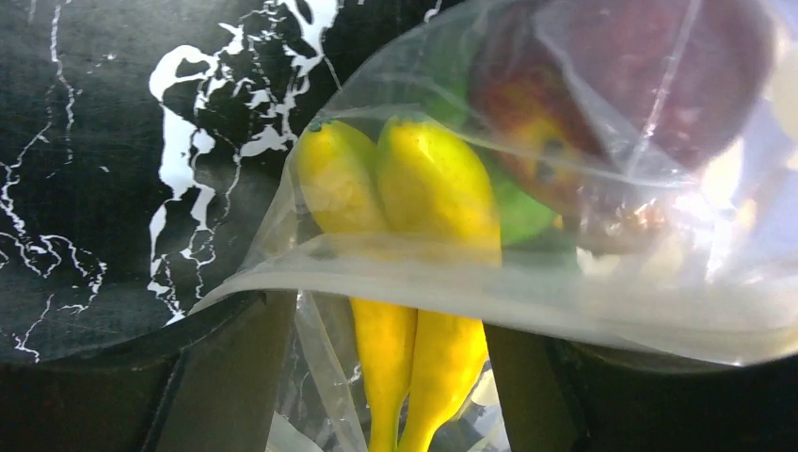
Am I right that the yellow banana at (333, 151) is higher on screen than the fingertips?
Yep.
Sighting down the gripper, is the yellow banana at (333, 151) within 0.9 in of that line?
Nope.
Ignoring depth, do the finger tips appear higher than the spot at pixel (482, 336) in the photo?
Yep.
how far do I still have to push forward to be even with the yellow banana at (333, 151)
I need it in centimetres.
1.7 cm.
